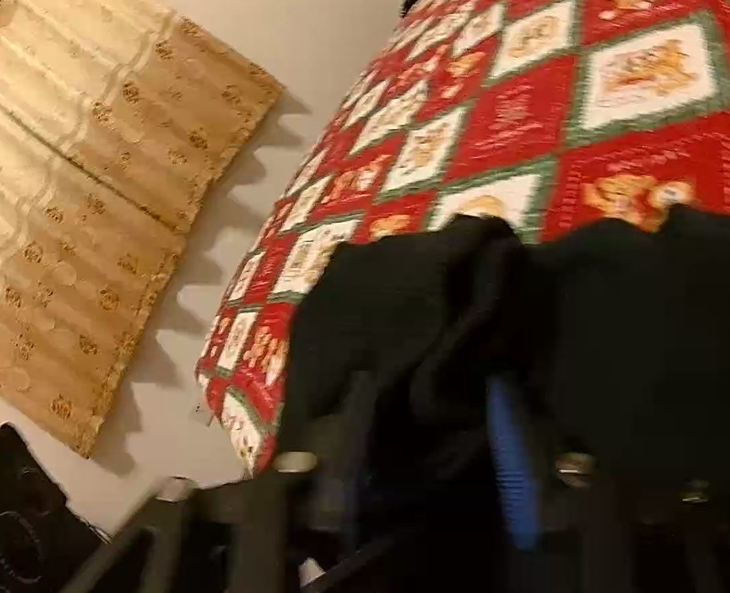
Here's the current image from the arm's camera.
Taking depth into account, what's the distance between point column 646, row 194 and point column 287, row 88 in feet?
roughly 5.6 feet
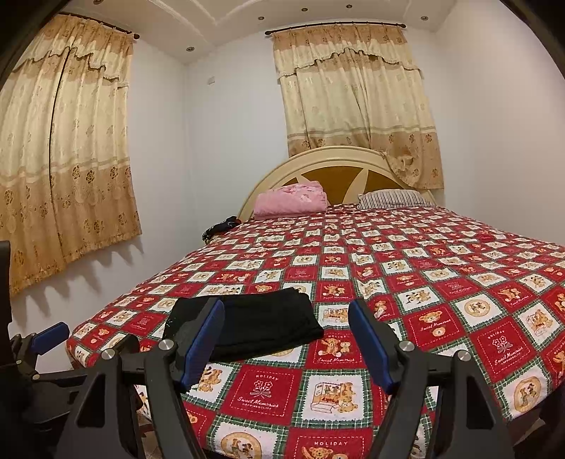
Taking depth into account, what's the distance between point column 300, row 226 and point column 413, row 206 in feet?
roughly 3.0 feet
